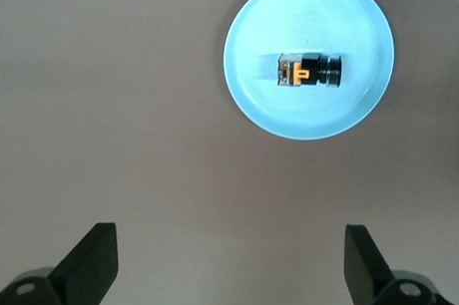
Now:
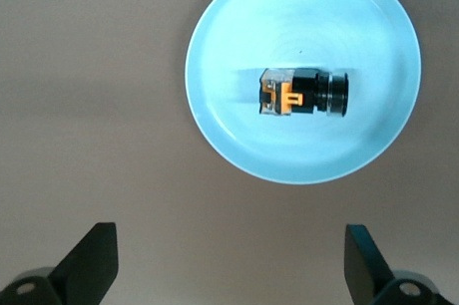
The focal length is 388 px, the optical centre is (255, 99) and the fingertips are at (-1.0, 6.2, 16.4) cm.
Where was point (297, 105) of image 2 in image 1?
[304, 79]
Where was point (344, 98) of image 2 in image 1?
[338, 73]
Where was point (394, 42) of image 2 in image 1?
[375, 34]
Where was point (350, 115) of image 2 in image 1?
[343, 86]
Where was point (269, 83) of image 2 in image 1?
[285, 62]
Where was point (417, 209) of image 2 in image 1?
[395, 161]
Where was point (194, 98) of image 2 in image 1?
[229, 75]
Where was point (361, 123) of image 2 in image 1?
[351, 93]
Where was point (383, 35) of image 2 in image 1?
[367, 29]
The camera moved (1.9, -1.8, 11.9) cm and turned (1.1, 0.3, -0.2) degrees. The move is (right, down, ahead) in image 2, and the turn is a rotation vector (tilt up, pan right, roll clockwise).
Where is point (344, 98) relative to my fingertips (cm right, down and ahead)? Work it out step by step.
Same point in image 1: (338, 73)
Lens distortion: small
Corrected for the turn = (338, 73) rotated by (-1.1, -0.3, 0.2) degrees = (336, 81)
Parallax in y = 81 - 98 = -17 px
Pixels from centre = 81 - 99 = -18 px
Depth = (focal length * move down - pixels from centre * move ahead) / parallax = (388 * (-1.8) - (-18) * 11.9) / (-17) = (-698.4 - (-214.2)) / (-17) = -484.2 / (-17) = 28.5 cm
Right of the camera = (x - centre x) * depth / focal length = (344 - 255) * 28.5 / 388 = 6.5 cm
Down from the camera = (y - centre y) * depth / focal length = (98 - 99) * 28.5 / 388 = -0.1 cm
Offset = (right, down, depth) - fingertips = (6.5, -0.1, 28.5) - (-1.0, 6.2, 16.4) = (7.5, -6.3, 12.1) cm
Is that point where the fingertips would close? no
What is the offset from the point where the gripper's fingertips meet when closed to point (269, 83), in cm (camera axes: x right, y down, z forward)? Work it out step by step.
Same point in image 1: (285, 62)
Lens distortion: small
Corrected for the turn = (285, 62) rotated by (-1.1, -0.3, 0.2) degrees = (283, 70)
Parallax in x = 283 - 269 = 14 px
Pixels from centre = 283 - 255 = 28 px
Depth = (focal length * move right - pixels from centre * move ahead) / parallax = (388 * 1.9 - 28 * 11.9) / 14 = (737.2 - 333.2) / 14 = 404 / 14 = 28.9 cm
Right of the camera = (x - centre x) * depth / focal length = (269 - 255) * 28.9 / 388 = 1.0 cm
Down from the camera = (y - centre y) * depth / focal length = (83 - 99) * 28.9 / 388 = -1.2 cm
Offset = (right, down, depth) - fingertips = (1.0, -1.2, 28.9) - (-1.0, 6.2, 16.4) = (2.0, -7.4, 12.5) cm
Is that point where the fingertips would close? no
